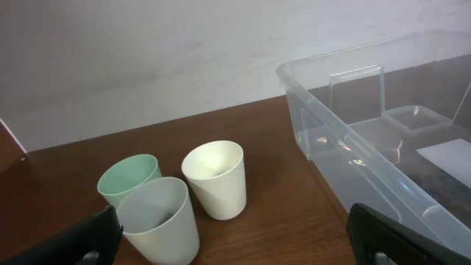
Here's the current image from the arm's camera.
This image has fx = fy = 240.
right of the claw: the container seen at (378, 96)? yes
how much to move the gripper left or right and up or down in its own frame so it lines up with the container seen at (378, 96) 24.9 cm to the right; 5.4 cm down
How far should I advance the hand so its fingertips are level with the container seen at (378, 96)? approx. 33.1 cm
